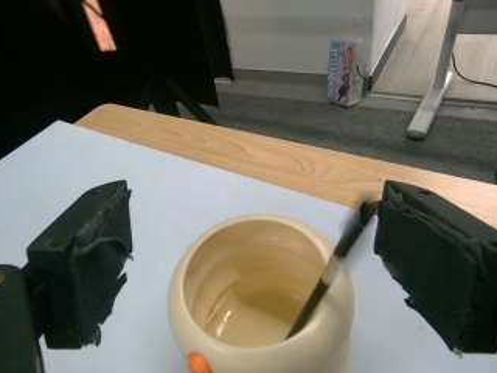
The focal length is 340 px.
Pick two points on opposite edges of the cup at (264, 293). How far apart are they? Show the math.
True size ~ 9.6 cm
Opposite edges: (170, 293), (351, 293)
Size in pixels = 351 - 170 = 181 px
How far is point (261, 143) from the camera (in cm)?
45.8
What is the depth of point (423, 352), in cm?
22.4
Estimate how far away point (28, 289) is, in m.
0.063
